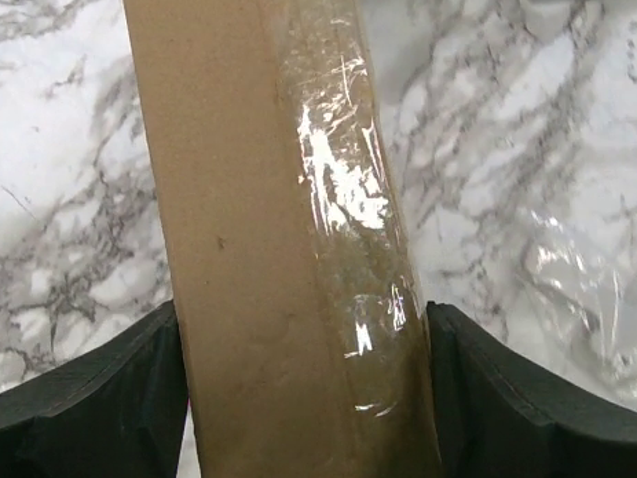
lens-to-box at (238, 119) distance (centimetres) = 14.2
pixel (416, 115) observed depth (centimetres) = 33.5
